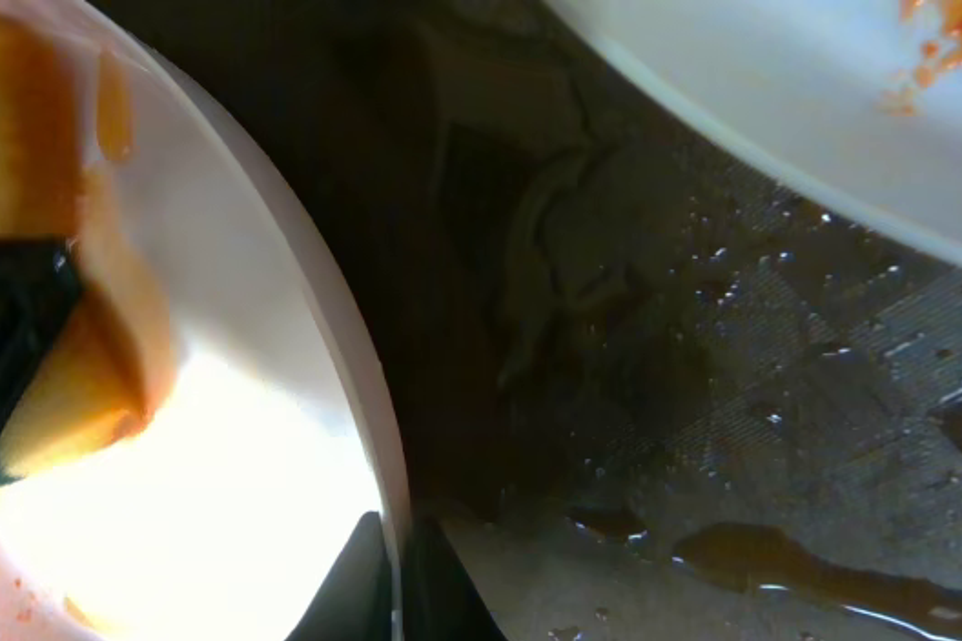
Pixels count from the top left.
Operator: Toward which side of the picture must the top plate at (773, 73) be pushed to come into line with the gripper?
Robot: Left
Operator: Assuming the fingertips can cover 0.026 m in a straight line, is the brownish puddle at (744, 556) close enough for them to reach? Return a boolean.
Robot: False
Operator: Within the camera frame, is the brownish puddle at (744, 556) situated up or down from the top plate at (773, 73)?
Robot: Down
